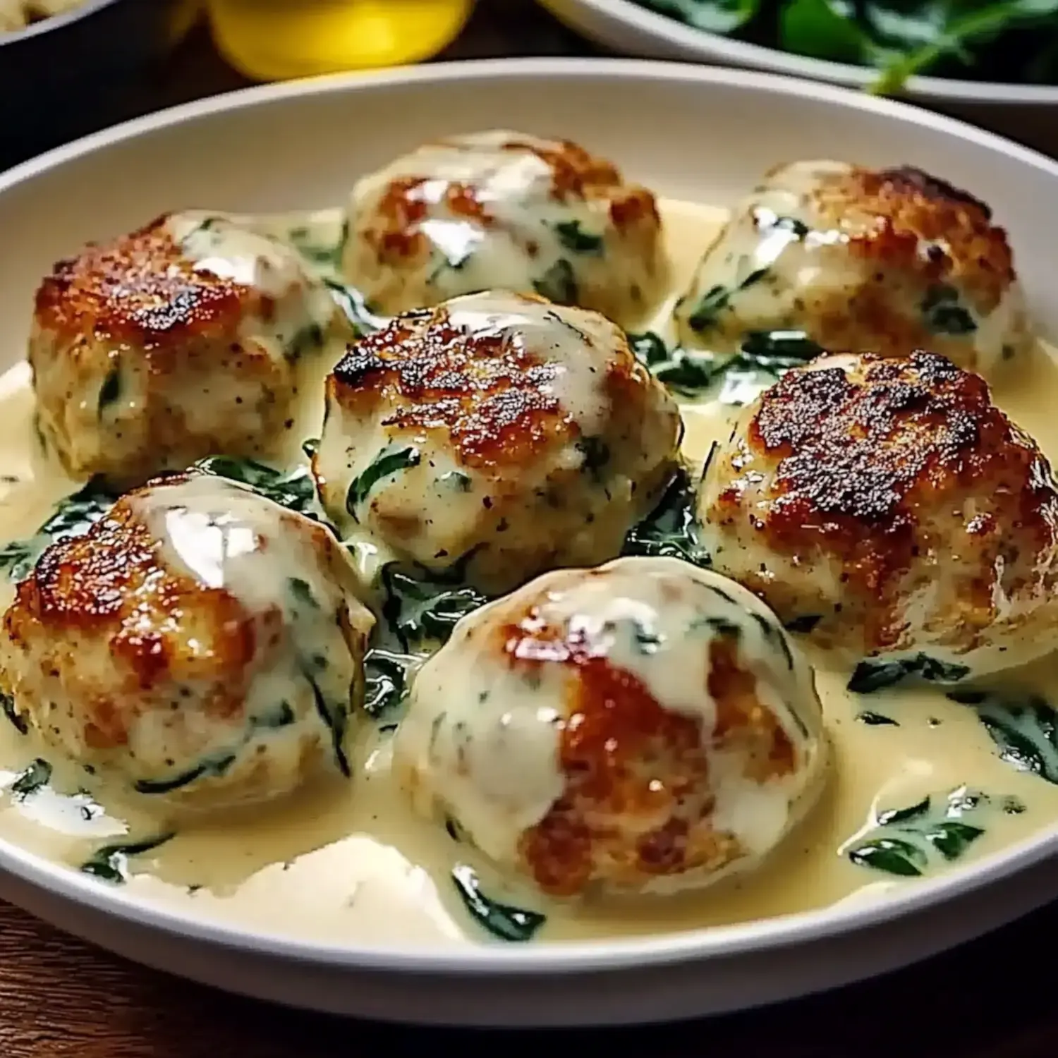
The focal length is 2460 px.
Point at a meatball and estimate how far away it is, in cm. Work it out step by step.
Pixel: (616, 729)
Edge pixels: (397, 736), (822, 726)
Apparent size = sqrt((822 - 397)^2 + (736 - 726)^2) = 425 px
True size ≈ 4.7 cm
Depth = focal length * true size / apparent size = 2460 * 4.7 / 425 = 27.2 cm
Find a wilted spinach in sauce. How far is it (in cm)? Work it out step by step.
Pixel: (926, 833)
Edge pixels: (852, 860), (1015, 799)
Apparent size = sqrt((1015 - 852)^2 + (860 - 799)^2) = 174 px
True size ≈ 2.0 cm
Depth = focal length * true size / apparent size = 2460 * 2.0 / 174 = 28.3 cm
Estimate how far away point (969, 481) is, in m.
0.295
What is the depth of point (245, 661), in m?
0.279
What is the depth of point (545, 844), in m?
0.269
